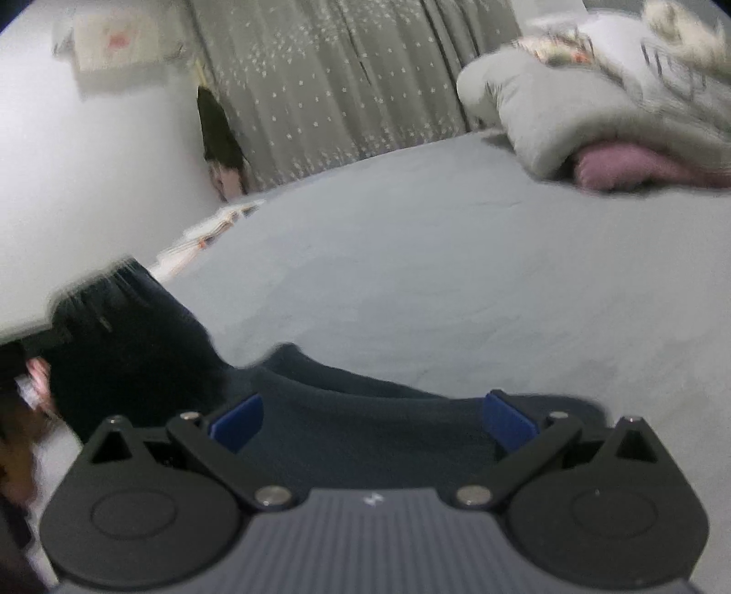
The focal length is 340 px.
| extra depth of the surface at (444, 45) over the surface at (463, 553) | 1.70 metres |
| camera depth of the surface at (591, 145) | 0.43 metres |
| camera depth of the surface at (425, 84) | 1.95 metres |
